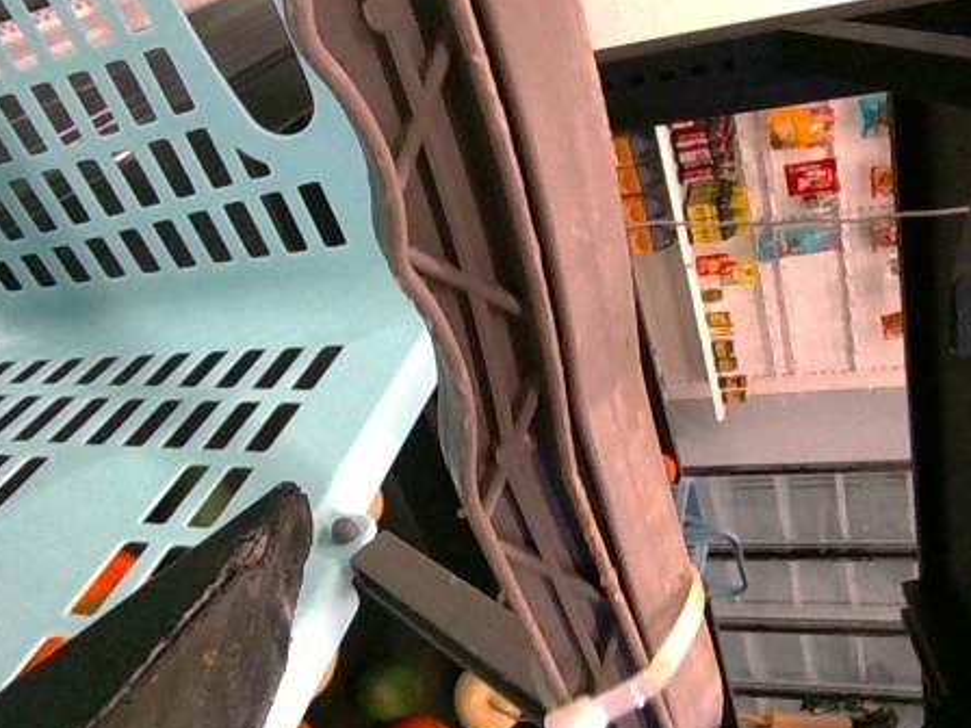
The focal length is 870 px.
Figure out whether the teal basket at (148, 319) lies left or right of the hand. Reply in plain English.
Easy: left.
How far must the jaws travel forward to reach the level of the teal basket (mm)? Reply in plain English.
213 mm or so.
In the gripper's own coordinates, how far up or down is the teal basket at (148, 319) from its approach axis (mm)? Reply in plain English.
The gripper should go 92 mm down.
